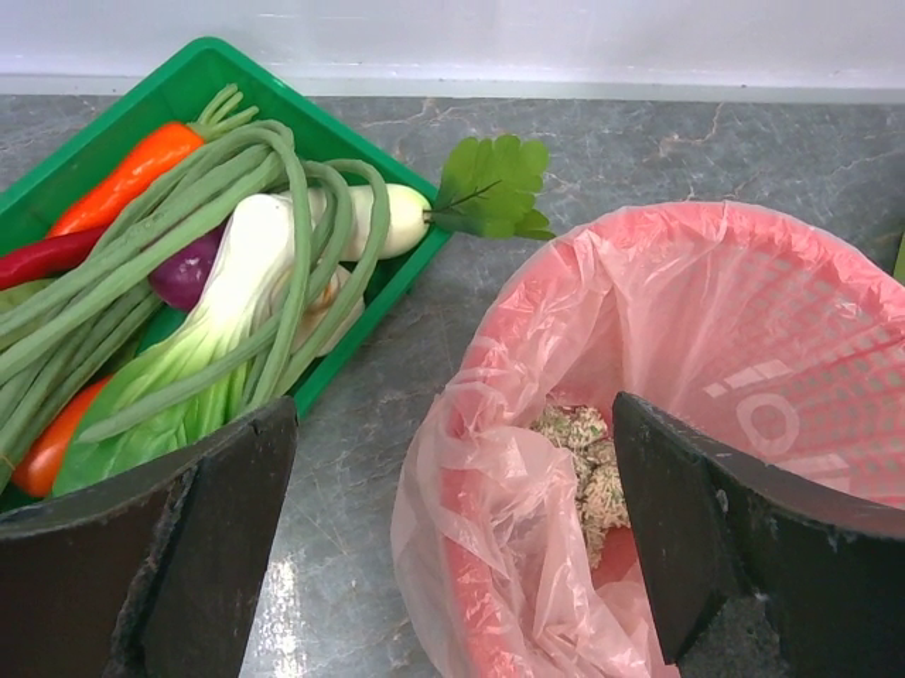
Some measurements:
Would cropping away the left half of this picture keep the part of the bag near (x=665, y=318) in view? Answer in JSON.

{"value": "yes"}

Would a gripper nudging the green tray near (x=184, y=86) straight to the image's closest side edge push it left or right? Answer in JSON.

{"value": "left"}

